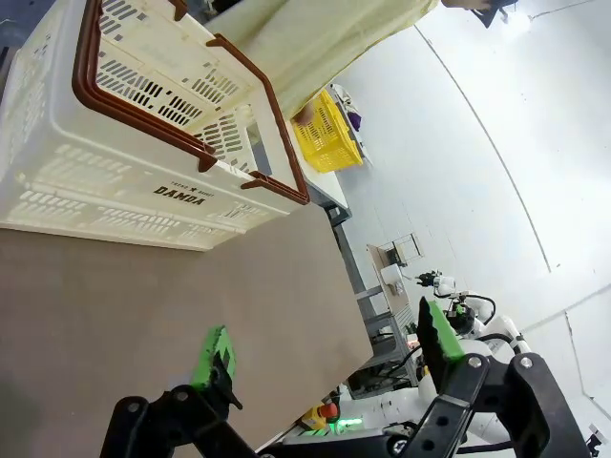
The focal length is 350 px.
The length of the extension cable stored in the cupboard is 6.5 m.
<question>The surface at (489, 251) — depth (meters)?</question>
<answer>3.92</answer>
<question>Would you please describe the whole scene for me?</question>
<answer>A tilted view shows a brown tabletop holding a cream basket with brown handles, with a gripper's black jaws and green tips at the bottom edge. Beyond the table there is a yellow basket, a pale cloth-like surface, and white robotic equipment with black cables. The floor is a light white-grey with a few dark lines across it.</answer>
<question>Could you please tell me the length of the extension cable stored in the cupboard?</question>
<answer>The extension cable stored in the cupboard is 6.5 m long.</answer>
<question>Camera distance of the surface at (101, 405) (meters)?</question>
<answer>0.29</answer>
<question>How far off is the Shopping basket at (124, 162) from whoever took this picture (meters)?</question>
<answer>0.26</answer>
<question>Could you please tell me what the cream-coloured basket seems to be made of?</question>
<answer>It seems to be made of plastic.</answer>
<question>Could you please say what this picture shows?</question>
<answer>The picture shows a white basket with brown handles on a brown tabletop, with a black and green gripper in the foreground.</answer>
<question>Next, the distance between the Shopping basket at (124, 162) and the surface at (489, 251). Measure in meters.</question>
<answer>4.41</answer>
